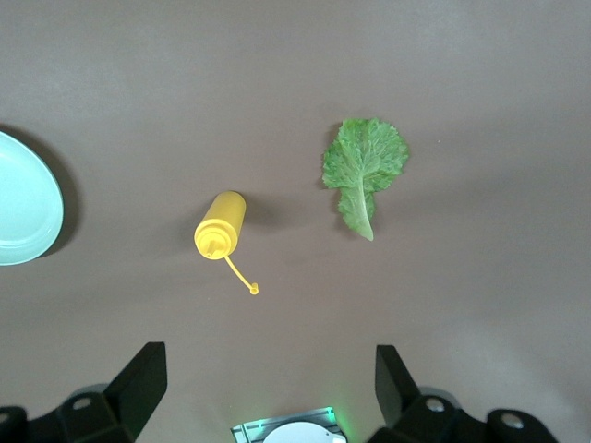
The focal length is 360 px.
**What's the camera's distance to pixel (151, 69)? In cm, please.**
45.9 cm

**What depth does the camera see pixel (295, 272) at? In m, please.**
0.572 m

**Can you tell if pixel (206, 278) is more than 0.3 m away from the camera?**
Yes

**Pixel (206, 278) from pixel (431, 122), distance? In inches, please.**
16.2 in

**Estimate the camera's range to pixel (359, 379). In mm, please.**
655 mm

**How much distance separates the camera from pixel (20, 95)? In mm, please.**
460 mm

